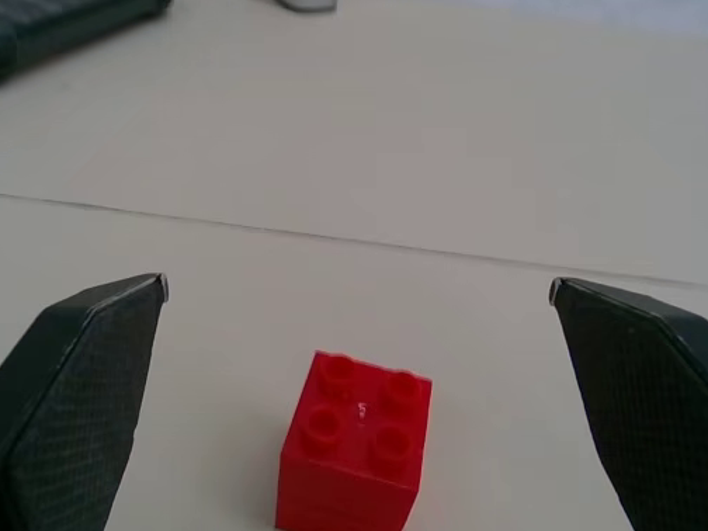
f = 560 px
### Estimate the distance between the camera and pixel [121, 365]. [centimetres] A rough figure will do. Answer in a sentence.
In camera coordinates, pixel [121, 365] has a depth of 8 cm.

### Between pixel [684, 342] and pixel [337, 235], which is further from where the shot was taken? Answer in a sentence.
In this photo, of pixel [337, 235] and pixel [684, 342], the more distant one is pixel [337, 235].

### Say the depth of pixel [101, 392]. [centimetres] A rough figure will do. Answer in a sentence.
Pixel [101, 392] has a depth from the camera of 7 cm.

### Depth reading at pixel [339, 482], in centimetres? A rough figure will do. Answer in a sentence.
Seen from the camera, pixel [339, 482] lies at a depth of 13 cm.

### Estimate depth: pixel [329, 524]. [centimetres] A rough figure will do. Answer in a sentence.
The camera is separated from pixel [329, 524] by 14 cm.

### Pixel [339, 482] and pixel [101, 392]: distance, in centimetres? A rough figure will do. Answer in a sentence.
The segment joining pixel [339, 482] and pixel [101, 392] has a length of 7 cm.

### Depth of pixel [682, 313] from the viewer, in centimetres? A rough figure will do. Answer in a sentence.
The distance from the camera to pixel [682, 313] comes out to 8 cm.

